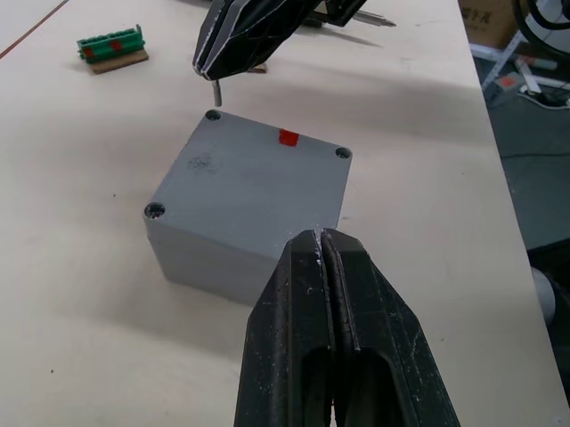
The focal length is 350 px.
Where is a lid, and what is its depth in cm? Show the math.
Location: (245, 183)
Opposite edges: (174, 164), (338, 211)
Span in pixels = √((338 - 174)² + (211 - 164)²) = 171 px
True span ≈ 7.3 cm
Distance = focal length · true span / span in pixels = 350 · 7.3 / 171 = 14.9 cm
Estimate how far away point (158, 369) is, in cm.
15.2
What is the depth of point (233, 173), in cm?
15.2
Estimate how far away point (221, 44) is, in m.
0.140
